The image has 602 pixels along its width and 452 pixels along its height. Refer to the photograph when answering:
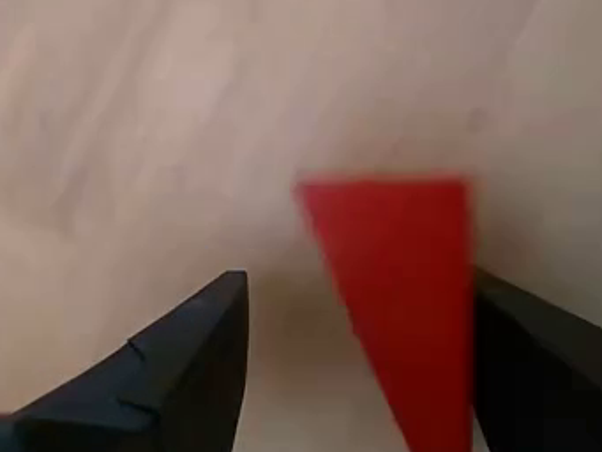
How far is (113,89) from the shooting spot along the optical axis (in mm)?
119

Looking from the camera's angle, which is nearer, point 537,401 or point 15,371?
point 537,401

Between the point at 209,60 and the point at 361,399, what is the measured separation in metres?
0.075

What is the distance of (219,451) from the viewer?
0.087m

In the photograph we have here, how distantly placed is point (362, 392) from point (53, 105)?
0.291ft

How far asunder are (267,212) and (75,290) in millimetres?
46

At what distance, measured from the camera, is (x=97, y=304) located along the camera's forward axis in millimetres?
123

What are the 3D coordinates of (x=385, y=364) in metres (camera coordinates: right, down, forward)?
(0.013, 0.022, 0.091)

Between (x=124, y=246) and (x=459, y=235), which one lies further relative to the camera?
(x=124, y=246)

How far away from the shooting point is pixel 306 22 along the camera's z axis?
4.43 inches

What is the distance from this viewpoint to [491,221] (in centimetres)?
11.1

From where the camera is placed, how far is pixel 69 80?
12.0 centimetres

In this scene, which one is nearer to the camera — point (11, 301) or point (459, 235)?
point (459, 235)

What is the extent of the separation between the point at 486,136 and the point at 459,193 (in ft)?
0.091

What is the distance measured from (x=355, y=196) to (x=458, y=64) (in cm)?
4.0

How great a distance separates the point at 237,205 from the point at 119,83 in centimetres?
3.6

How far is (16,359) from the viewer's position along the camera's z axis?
0.415 feet

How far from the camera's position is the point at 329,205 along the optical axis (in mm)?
90

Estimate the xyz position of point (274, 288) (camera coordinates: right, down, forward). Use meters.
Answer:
(-0.005, 0.013, 0.117)

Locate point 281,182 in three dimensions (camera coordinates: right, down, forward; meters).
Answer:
(-0.004, -0.009, 0.116)

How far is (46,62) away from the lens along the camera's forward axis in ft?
0.395
